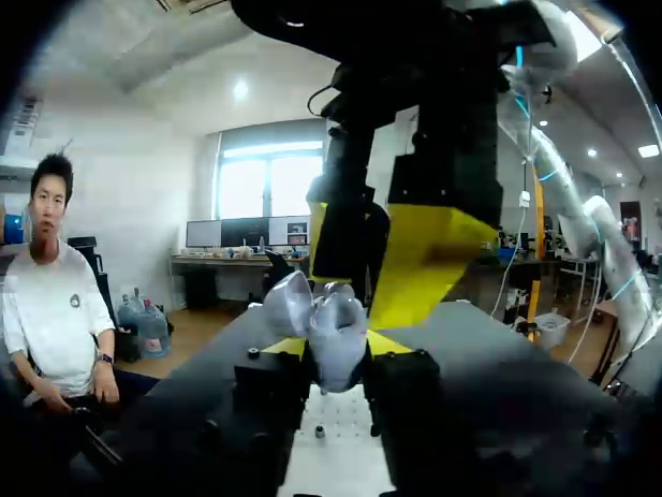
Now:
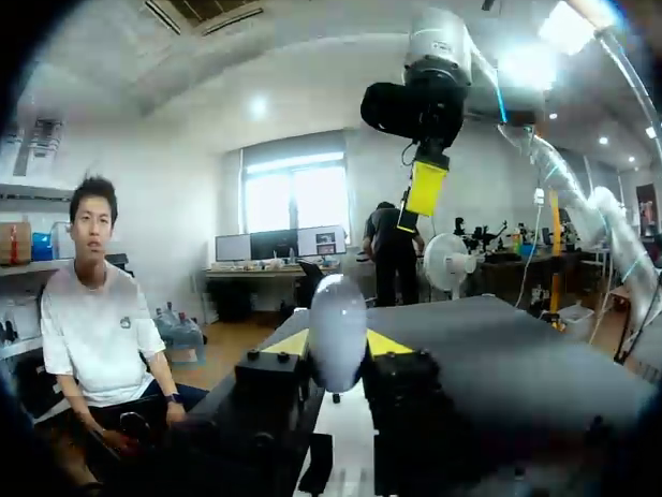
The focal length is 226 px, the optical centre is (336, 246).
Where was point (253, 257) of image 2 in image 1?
[223, 244]
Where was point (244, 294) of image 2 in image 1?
[211, 282]
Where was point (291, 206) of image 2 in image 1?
[265, 193]
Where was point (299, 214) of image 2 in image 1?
[273, 202]
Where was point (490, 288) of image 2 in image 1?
[464, 293]
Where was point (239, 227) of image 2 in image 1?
[212, 212]
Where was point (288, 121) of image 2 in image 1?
[268, 107]
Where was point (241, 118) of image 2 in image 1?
[222, 101]
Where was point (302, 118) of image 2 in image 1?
[283, 105]
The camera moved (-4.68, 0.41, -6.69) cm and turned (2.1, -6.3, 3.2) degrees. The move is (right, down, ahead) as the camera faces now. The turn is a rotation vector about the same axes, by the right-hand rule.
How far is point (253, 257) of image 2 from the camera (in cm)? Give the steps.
Match in image 1: (223, 244)
Lens distortion: too large to triangulate
Depth by eye ≈ 270.5 cm
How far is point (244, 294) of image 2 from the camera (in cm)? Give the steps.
Match in image 1: (211, 282)
Lens distortion: too large to triangulate
Depth by eye ≈ 299.0 cm
